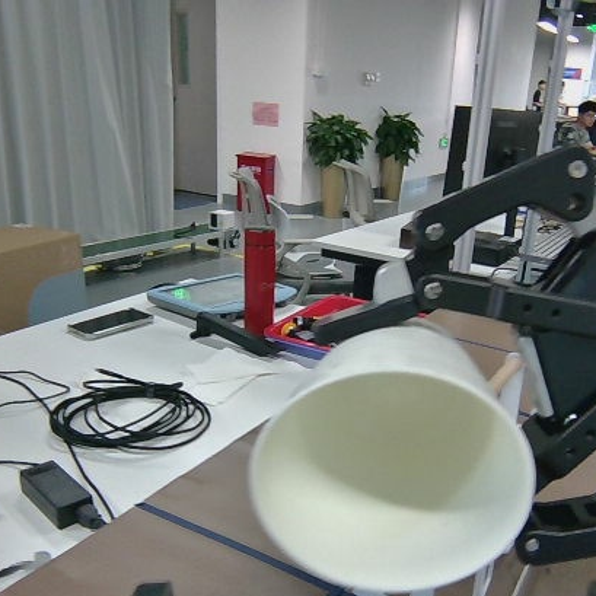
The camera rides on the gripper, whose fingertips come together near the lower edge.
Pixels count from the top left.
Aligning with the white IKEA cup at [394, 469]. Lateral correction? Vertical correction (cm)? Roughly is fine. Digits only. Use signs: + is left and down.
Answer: -1, 0
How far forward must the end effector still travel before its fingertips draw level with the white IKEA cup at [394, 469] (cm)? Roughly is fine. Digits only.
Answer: 10
